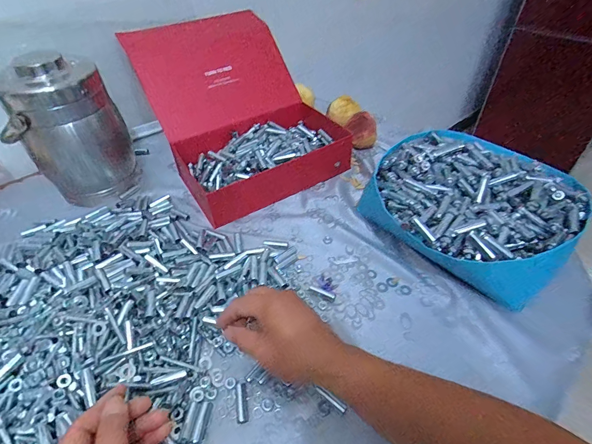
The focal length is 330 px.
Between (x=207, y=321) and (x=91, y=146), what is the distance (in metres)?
0.387

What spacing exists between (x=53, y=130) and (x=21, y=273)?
23.0cm

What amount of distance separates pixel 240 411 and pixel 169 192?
1.368 ft

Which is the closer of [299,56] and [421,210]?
[421,210]

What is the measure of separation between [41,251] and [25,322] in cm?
14.7

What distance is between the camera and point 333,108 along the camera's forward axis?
0.741 m

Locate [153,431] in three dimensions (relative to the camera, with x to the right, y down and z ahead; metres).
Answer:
(-0.131, 0.194, 0.304)

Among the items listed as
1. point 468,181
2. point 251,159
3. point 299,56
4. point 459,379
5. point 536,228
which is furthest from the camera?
point 299,56

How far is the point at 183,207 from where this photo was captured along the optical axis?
0.603 metres

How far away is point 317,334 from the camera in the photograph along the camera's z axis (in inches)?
12.64

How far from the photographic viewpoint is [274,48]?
2.382ft

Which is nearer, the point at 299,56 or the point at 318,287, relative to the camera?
the point at 318,287

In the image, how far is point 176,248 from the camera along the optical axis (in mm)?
516

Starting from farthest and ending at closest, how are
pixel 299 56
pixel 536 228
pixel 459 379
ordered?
pixel 299 56 → pixel 536 228 → pixel 459 379

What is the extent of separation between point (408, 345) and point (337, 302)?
10.5cm

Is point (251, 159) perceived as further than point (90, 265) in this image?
Yes

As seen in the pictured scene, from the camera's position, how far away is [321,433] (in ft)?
1.161

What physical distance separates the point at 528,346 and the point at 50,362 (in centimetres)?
56.3

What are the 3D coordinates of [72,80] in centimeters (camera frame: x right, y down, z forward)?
(-35.0, -22.1, 51.9)

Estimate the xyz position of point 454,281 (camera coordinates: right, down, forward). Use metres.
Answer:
(0.222, 0.085, 0.473)

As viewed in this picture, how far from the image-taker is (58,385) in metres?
0.348

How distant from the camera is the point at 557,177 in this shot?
0.505m

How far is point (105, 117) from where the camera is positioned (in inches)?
22.38
